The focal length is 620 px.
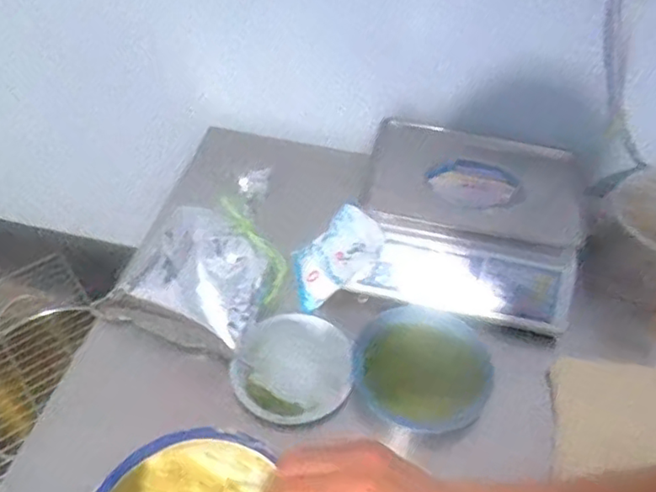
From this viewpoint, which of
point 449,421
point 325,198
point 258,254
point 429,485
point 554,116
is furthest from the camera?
point 325,198

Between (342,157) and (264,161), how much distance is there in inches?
7.36

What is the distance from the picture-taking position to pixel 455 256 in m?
0.941

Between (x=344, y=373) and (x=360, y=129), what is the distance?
1.663 feet

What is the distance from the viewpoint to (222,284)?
859 millimetres

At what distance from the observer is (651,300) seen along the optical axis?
3.016 feet

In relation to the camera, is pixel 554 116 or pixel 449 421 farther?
pixel 554 116

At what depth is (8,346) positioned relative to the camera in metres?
1.355

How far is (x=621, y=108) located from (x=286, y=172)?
26.61 inches

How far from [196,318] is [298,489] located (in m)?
0.482

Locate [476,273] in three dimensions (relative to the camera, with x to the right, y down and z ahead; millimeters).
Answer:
(229, 43, 953)

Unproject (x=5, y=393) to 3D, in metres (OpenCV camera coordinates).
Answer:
(-0.679, 0.310, 1.308)

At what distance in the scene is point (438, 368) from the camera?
2.964 feet

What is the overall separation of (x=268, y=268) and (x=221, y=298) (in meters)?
0.097

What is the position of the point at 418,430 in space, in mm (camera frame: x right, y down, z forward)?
(118, 240, 799)

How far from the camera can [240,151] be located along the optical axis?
4.404 ft

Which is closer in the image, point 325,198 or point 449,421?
point 449,421

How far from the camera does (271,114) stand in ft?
4.243

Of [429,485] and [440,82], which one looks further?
[440,82]

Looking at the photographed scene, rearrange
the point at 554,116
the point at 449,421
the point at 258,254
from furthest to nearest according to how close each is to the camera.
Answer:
the point at 554,116 > the point at 258,254 > the point at 449,421

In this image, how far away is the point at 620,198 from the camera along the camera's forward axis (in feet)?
3.337

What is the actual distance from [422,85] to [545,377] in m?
0.526

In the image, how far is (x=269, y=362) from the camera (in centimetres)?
85.9
